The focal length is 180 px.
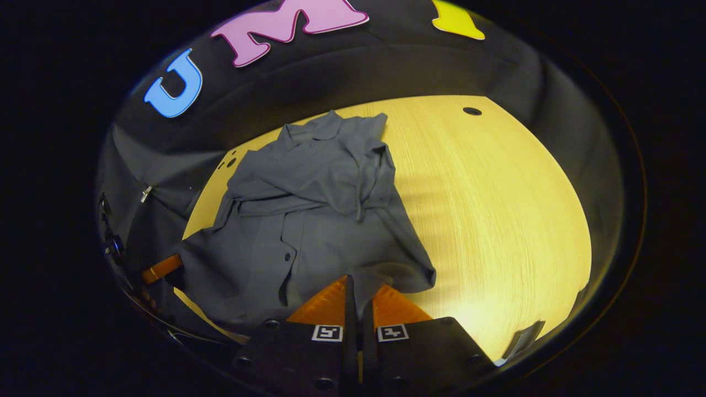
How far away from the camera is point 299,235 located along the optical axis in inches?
10.64

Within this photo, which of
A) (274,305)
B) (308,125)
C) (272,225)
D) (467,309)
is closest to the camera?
(467,309)

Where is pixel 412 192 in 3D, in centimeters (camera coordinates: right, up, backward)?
(9.2, 1.8, -26.7)

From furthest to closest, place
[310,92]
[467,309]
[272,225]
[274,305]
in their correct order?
[310,92], [272,225], [274,305], [467,309]

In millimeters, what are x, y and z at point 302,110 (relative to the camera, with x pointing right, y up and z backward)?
(-176, 356, -508)

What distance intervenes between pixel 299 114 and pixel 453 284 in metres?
0.663

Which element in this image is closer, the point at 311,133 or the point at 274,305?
the point at 274,305

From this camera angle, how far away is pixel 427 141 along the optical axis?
323 millimetres

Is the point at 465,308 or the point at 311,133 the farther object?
the point at 311,133

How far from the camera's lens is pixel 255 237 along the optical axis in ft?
0.971

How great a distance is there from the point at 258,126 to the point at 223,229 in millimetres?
461

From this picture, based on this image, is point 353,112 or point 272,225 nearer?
point 272,225

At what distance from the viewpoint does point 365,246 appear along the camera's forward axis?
0.232m

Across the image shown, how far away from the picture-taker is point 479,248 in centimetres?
18.4

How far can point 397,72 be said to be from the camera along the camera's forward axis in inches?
13.89

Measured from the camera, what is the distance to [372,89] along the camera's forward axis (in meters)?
0.427

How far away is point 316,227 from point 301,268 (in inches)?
3.05

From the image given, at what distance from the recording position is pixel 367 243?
233 mm

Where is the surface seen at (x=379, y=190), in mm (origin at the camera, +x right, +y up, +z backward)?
(38, 21, -261)

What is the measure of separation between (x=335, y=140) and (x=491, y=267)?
419mm

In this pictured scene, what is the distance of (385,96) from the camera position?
1.507ft

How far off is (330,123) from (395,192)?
0.332 meters

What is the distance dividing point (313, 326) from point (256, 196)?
12.86 inches
